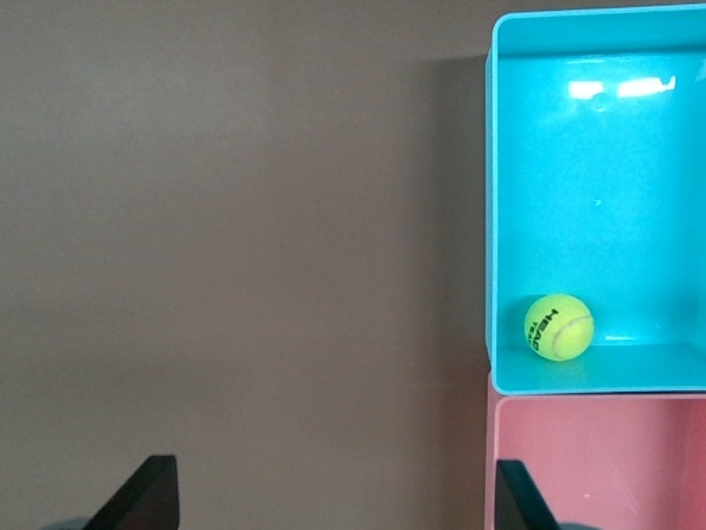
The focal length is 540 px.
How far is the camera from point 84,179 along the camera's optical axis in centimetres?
58.3

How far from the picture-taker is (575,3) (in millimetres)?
510

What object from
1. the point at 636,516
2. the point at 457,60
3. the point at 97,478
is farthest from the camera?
the point at 97,478

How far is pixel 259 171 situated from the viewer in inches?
22.26

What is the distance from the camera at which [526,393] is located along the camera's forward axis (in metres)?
0.470

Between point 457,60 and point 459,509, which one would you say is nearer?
point 457,60

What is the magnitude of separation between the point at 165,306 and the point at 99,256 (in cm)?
8.9

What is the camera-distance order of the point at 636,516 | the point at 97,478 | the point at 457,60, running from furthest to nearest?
the point at 97,478 > the point at 636,516 > the point at 457,60

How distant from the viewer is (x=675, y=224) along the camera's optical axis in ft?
1.758

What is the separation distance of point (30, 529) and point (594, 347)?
2.295 ft

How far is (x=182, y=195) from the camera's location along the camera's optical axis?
0.577 metres

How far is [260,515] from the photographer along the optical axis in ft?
2.079

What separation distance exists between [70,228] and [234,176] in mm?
190

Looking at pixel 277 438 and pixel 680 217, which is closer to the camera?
pixel 680 217

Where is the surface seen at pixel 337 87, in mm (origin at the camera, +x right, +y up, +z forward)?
(-15, 177, 544)

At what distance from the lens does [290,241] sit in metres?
0.575

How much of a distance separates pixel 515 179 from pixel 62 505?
646mm

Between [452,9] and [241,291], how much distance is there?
0.357 m

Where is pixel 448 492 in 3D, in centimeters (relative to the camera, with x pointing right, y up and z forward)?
(10.9, -26.1, 60.8)

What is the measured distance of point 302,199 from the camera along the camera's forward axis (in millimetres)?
566

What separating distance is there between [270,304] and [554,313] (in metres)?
0.293

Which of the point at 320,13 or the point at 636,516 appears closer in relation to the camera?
the point at 320,13

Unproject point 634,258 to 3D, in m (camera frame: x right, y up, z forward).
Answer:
(0.291, 0.007, 0.546)
